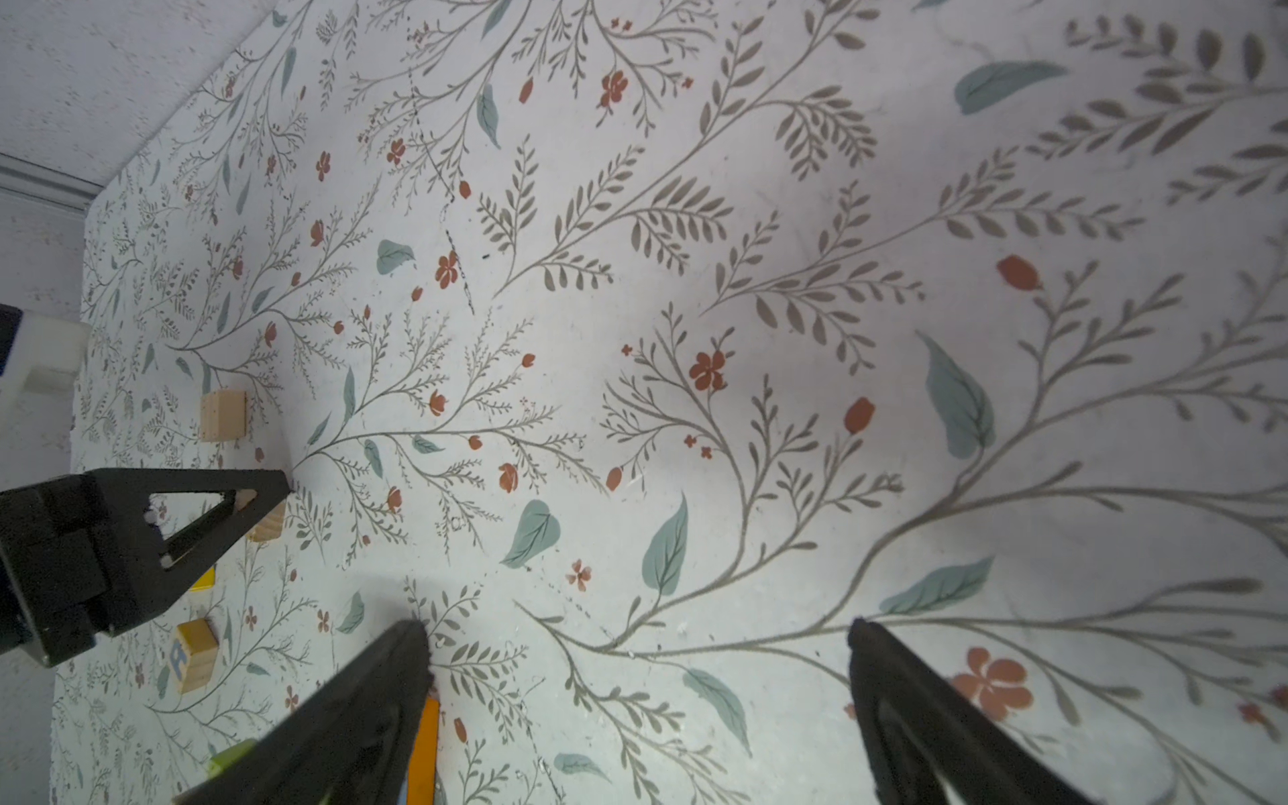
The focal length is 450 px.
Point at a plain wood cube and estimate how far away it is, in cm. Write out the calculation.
Pixel: (221, 404)
Opposite edges: (223, 390), (223, 441)
Span in pixels = 441 - 390 = 51 px
True span ~ 3.2 cm
Depth = focal length * true span / span in pixels = 450 * 3.2 / 51 = 28.2 cm
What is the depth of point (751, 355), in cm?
14.6
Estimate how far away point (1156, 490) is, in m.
0.100
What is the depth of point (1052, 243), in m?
0.112
